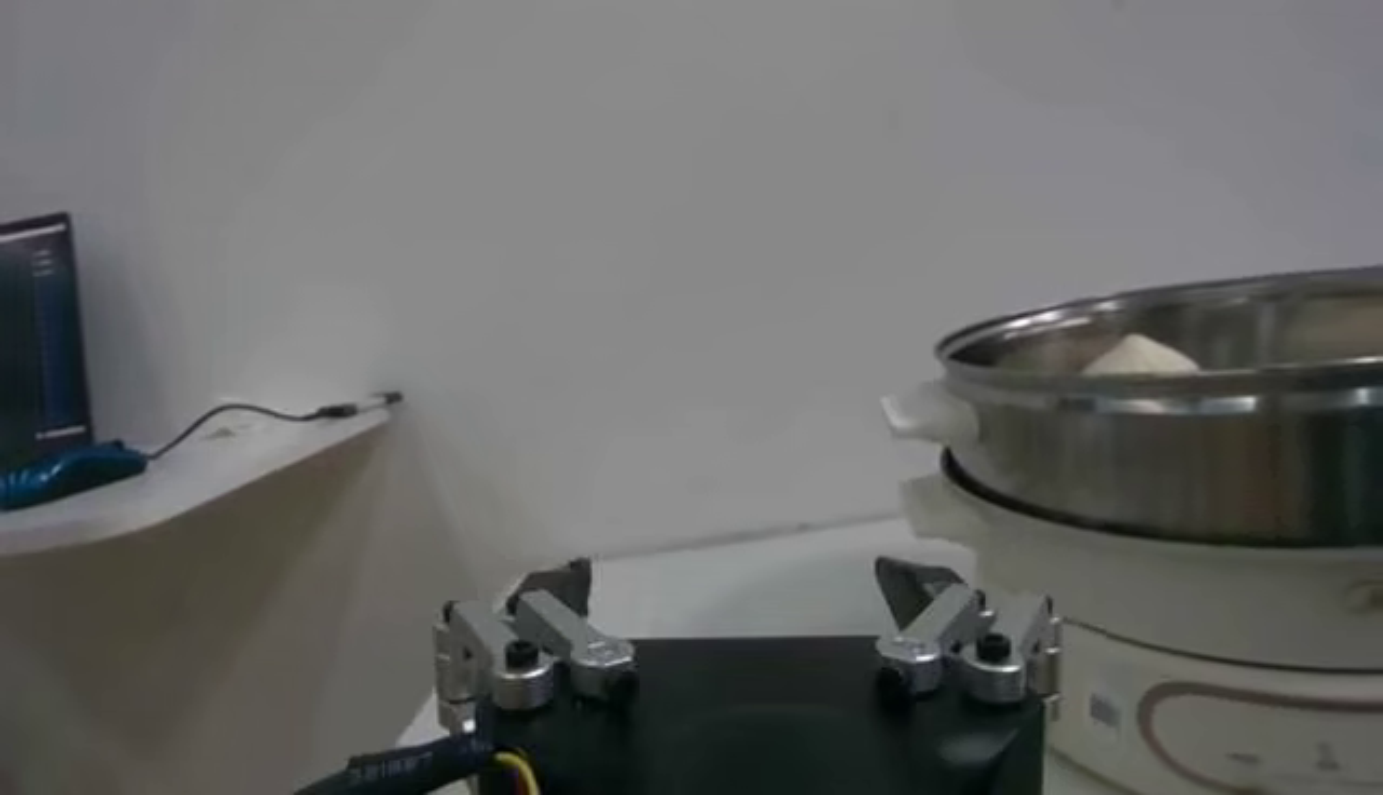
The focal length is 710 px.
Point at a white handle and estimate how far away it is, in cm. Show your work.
Position in the image: (930, 415)
Edges: (884, 413), (975, 413)
Apparent size = 975 - 884 = 91 px
True size ≈ 5.1 cm
Depth = focal length * true size / apparent size = 710 * 5.1 / 91 = 39.8 cm
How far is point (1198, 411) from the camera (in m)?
0.28
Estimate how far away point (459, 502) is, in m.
0.79
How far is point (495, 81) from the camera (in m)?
0.70
